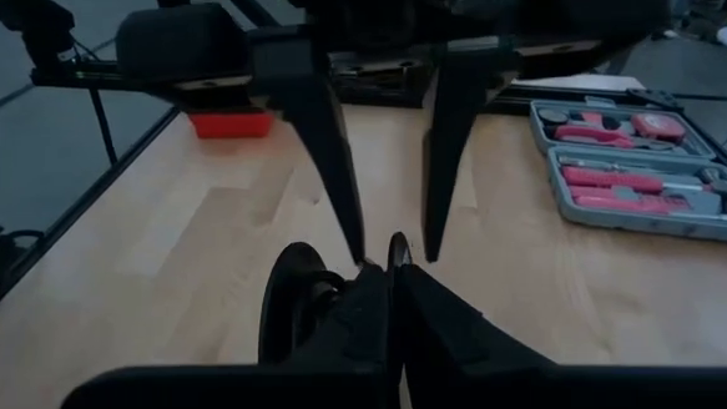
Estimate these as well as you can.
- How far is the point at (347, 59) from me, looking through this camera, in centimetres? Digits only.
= 15.6
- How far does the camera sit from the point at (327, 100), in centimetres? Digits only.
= 14.8
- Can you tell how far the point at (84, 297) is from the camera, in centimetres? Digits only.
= 33.5
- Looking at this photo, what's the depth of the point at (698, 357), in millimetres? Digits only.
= 312
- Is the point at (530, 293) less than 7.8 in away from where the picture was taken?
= Nope.
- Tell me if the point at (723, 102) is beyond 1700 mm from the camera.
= Yep.
